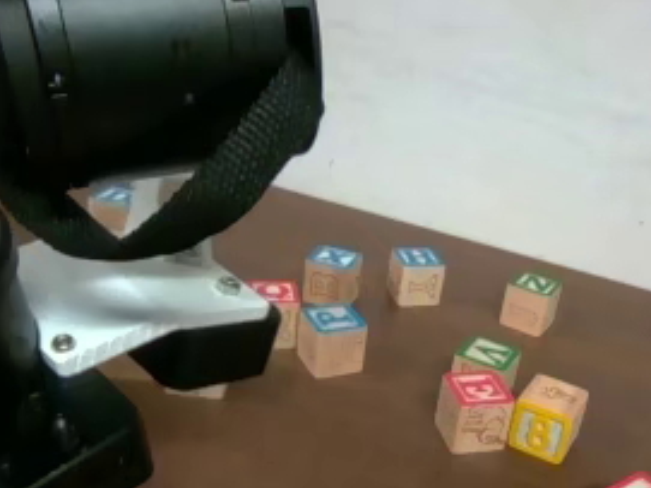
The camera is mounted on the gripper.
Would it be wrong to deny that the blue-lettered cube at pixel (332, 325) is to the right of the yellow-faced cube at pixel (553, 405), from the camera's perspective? No.
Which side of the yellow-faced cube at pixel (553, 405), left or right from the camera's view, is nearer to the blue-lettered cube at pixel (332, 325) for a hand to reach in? Left.
